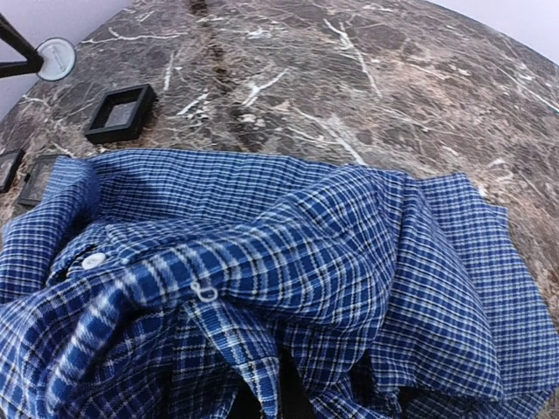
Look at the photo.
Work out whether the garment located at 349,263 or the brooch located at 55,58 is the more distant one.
The brooch
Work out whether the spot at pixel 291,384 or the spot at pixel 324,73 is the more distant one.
The spot at pixel 324,73
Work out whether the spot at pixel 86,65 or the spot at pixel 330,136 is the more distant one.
The spot at pixel 86,65
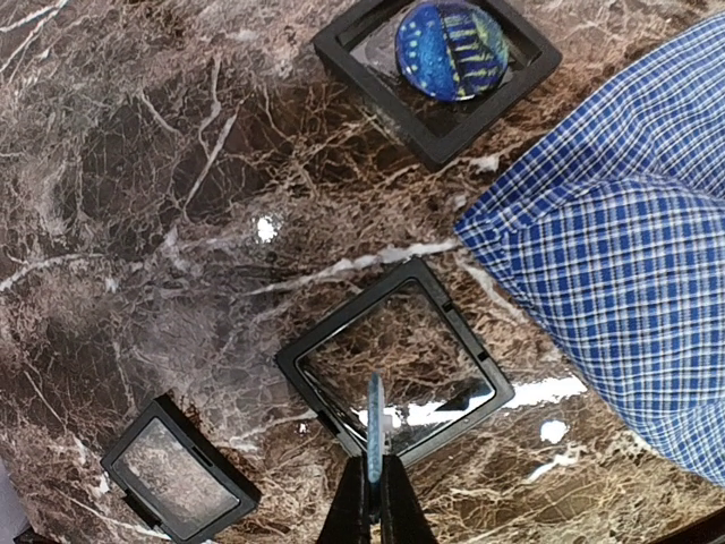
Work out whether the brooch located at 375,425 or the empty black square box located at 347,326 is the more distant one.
The empty black square box
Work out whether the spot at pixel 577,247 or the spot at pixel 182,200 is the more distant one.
The spot at pixel 182,200
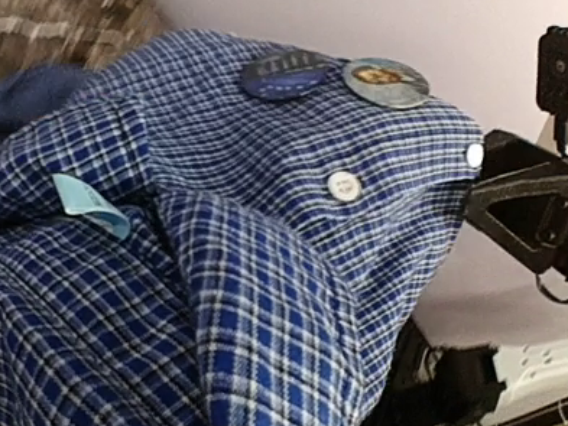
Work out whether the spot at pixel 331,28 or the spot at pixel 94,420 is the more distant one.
The spot at pixel 331,28
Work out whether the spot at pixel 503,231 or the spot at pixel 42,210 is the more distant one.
The spot at pixel 503,231
